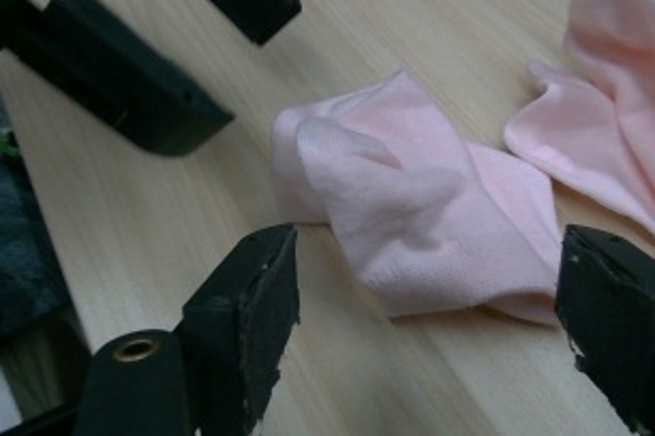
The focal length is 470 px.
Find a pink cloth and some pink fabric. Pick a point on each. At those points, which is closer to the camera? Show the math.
Pink cloth: pixel (630, 133), depth ≈ 17.7 cm
Pink fabric: pixel (435, 206), depth ≈ 13.0 cm
Comparison: 13.0 < 17.7
Closer: pink fabric
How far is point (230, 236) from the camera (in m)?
0.156
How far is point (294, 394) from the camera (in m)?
0.133
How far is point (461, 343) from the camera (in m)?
0.142
